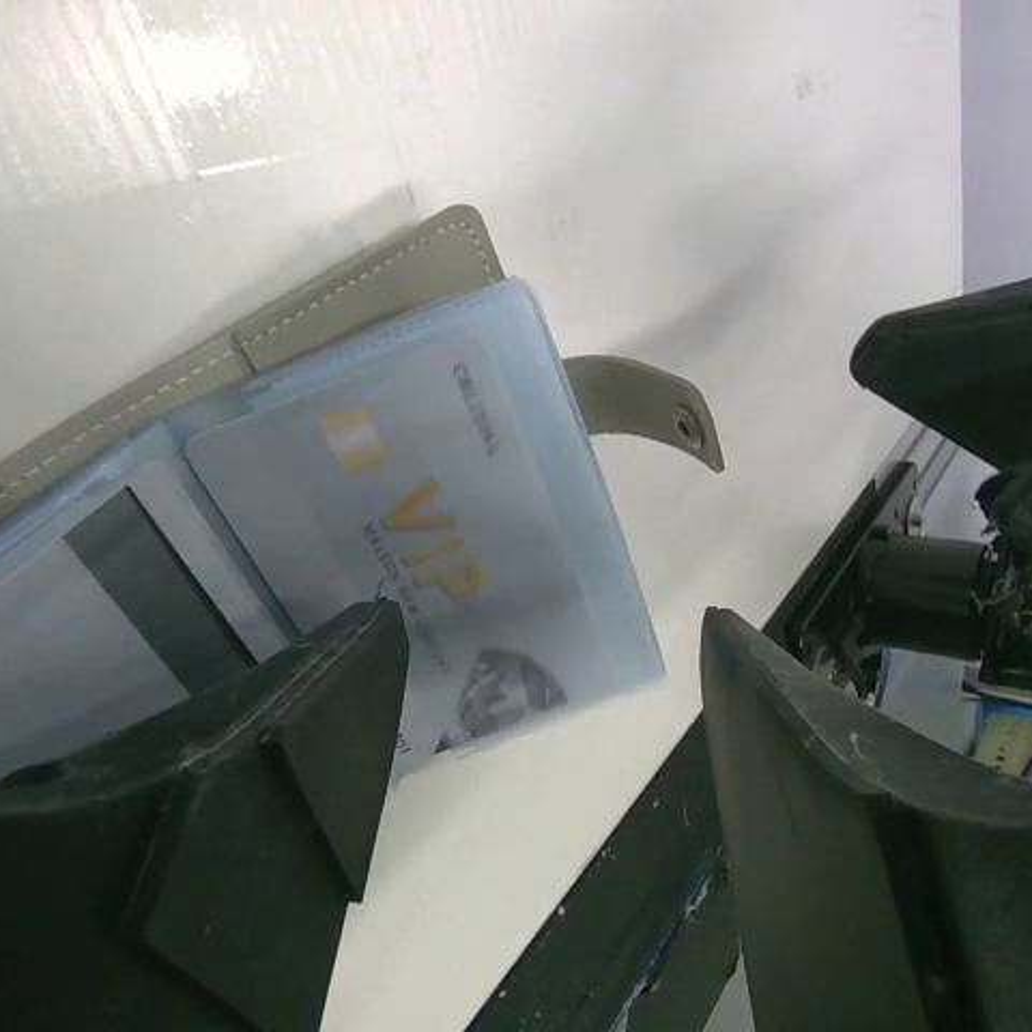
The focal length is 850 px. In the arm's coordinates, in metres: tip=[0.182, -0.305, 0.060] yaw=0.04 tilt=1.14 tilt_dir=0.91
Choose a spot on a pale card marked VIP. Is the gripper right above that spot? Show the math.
Pale card marked VIP: at (418, 549)
Where the gripper would land: (449, 597)
Offset right in the picture ~ -0.006 m
Offset up in the picture ~ 0.009 m
Picture right, in the arm's axes = (cos(yaw), sin(yaw)) = (cos(0.04), sin(0.04)) = (0.999, 0.040)
Picture up, in the arm's axes = (-sin(yaw), cos(yaw)) = (-0.040, 0.999)
Move = offset right * picture right + offset up * picture up = -0.006 * (0.999, 0.040) + 0.009 * (-0.040, 0.999) = (-0.006, 0.009) m
Goal = tip + move = (0.182, -0.305) + (-0.006, 0.009) = (0.176, -0.296) m
Length of the move = sqrt((-0.006)**2 + 0.009**2) = 0.011 m
Lined up (within 0.02 m)? 0.011 < 0.02, so yes
